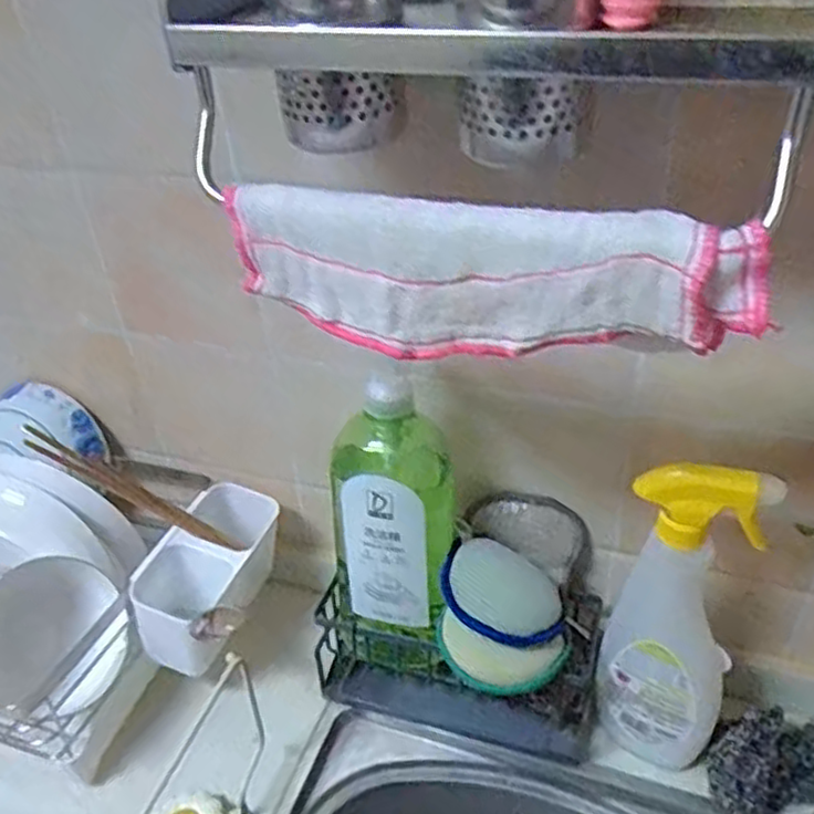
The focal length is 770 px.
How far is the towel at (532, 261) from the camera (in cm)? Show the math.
Edge pixels: (240, 261), (767, 298)
True span ≈ 25.2 cm
Apparent span = √((767 − 240)² + (298 − 261)²) = 528 px
Depth = focal length × true span / apparent span = 770 × 25.2 / 528 = 36.8 cm
